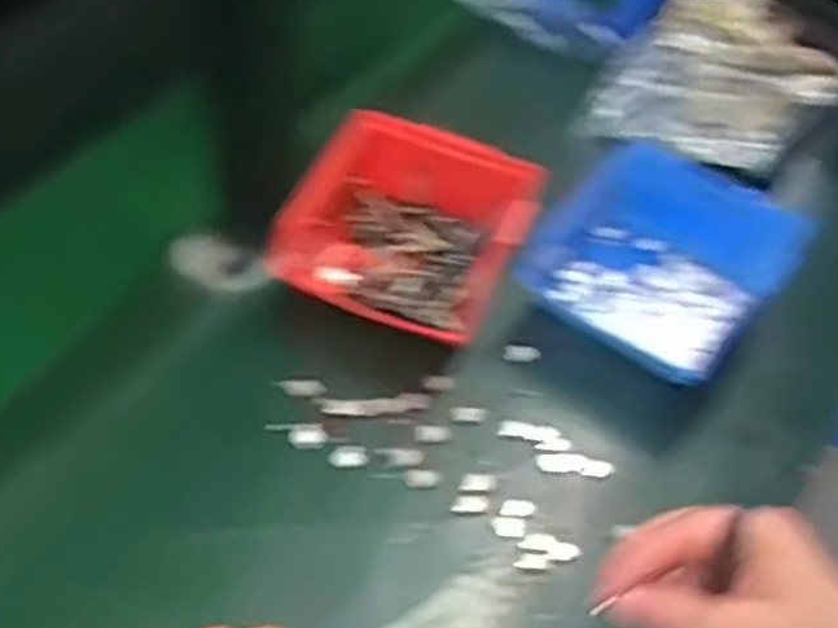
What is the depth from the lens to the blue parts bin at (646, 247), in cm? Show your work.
Edge pixels: (566, 197), (760, 308)
Physical span across the line of sight ≈ 14.1 cm
Apparent span = √((760 - 566)² + (308 - 197)²) = 224 px
Focal length ≈ 910 px
Depth = focal length · physical span / apparent span = 910 · 14.1 / 224 = 57.3 cm
